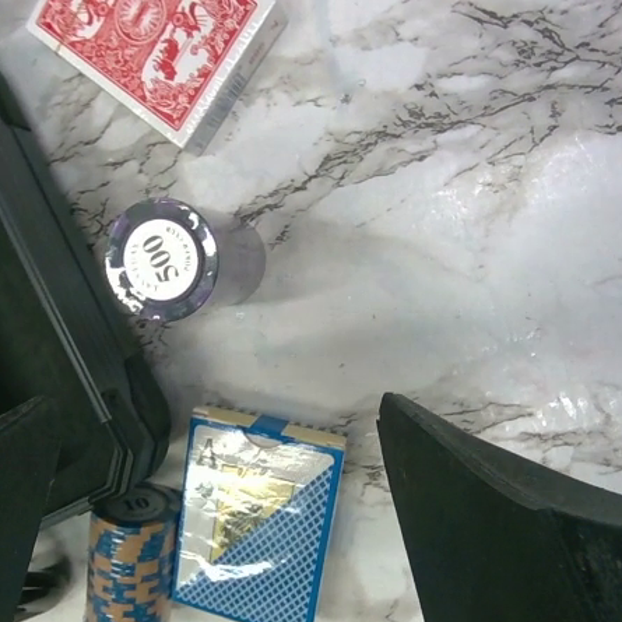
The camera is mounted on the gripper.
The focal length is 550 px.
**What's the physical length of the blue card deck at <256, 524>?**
~9 centimeters

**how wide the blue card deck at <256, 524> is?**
~6 centimeters

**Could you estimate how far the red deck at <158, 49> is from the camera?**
~22 centimeters

